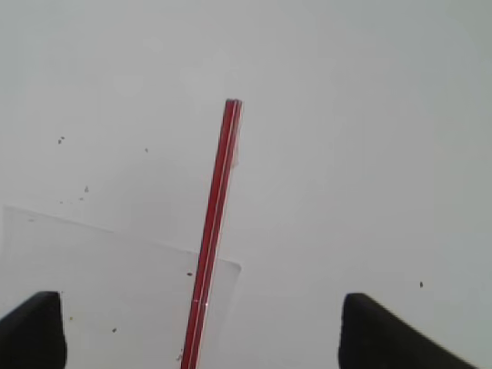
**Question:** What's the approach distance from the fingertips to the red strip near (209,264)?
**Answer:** That'd be 16.4 centimetres.

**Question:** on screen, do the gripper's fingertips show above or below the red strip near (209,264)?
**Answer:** In the image, the gripper's fingertips are below the red strip near (209,264).

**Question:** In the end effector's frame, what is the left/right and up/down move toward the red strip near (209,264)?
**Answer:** Move the gripper 0.5 centimetres right and 7.3 centimetres down.

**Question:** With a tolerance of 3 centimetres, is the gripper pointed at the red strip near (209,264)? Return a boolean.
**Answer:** False

